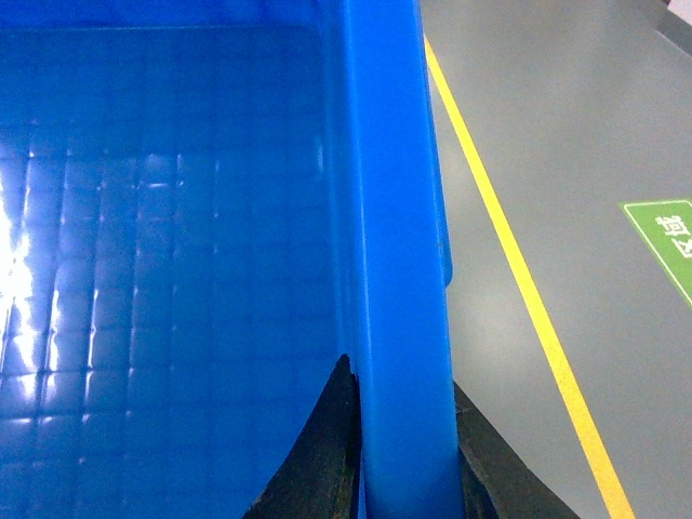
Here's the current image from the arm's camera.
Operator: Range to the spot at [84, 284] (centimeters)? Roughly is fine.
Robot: 24 cm
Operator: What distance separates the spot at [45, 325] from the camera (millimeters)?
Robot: 230 mm
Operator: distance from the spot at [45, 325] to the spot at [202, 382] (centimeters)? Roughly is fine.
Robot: 9 cm
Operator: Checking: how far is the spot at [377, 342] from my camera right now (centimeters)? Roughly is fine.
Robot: 8 cm
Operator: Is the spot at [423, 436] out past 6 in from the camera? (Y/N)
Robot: N
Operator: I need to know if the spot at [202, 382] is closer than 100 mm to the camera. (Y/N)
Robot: N
